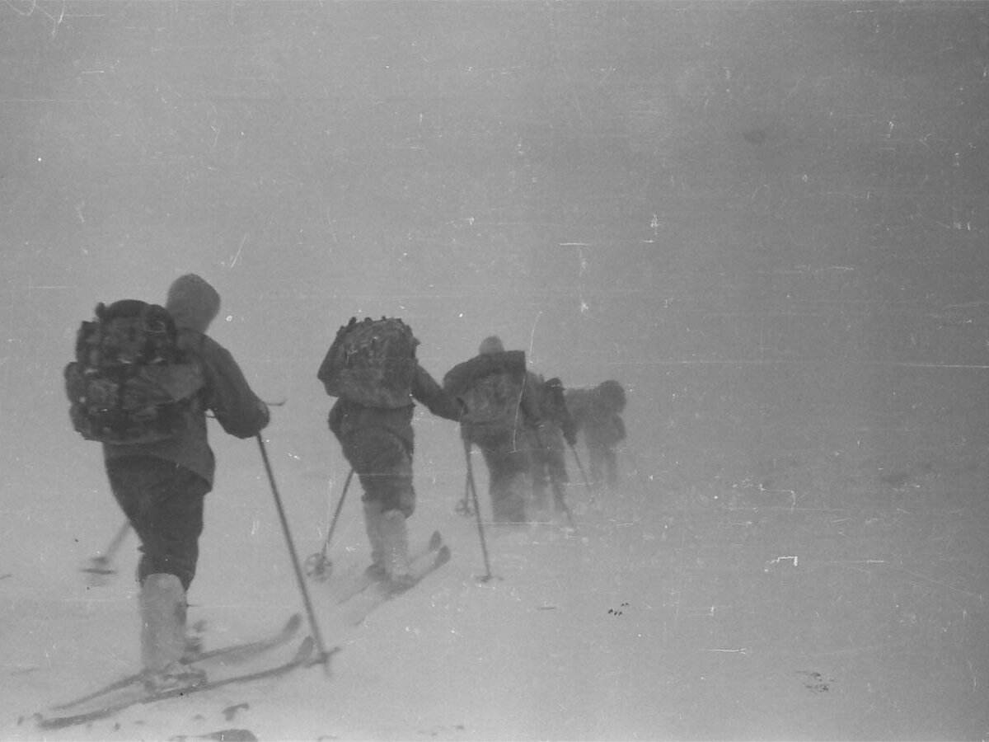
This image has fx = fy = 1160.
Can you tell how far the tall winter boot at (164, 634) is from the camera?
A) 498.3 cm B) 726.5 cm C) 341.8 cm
A
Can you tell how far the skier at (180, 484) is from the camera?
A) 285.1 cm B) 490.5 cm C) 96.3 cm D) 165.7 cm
B
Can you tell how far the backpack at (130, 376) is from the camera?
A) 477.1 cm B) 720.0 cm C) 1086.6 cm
A
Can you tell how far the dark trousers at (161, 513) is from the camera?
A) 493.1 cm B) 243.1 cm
A
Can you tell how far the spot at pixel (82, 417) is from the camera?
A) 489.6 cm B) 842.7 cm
A
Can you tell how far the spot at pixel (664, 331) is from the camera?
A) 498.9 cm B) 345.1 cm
A
